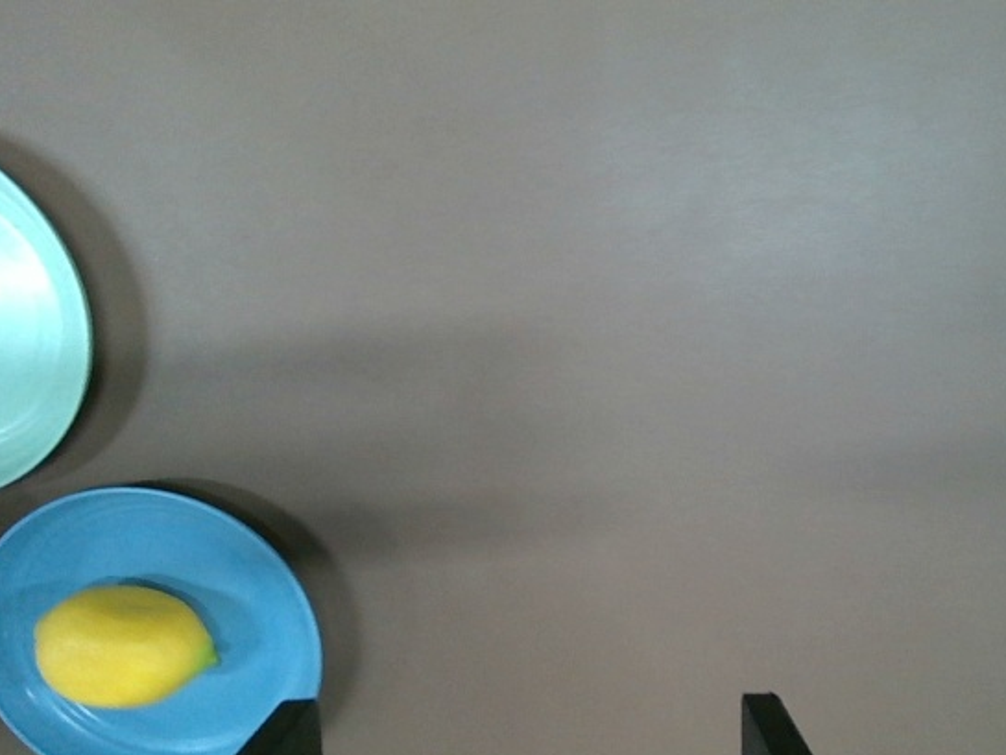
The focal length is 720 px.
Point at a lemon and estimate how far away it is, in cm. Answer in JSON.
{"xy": [119, 645], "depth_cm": 37.9}
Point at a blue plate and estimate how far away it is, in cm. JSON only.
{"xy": [172, 543], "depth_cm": 41.4}
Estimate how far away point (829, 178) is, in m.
0.380
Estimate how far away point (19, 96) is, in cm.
36.4
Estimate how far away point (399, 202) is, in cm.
37.9
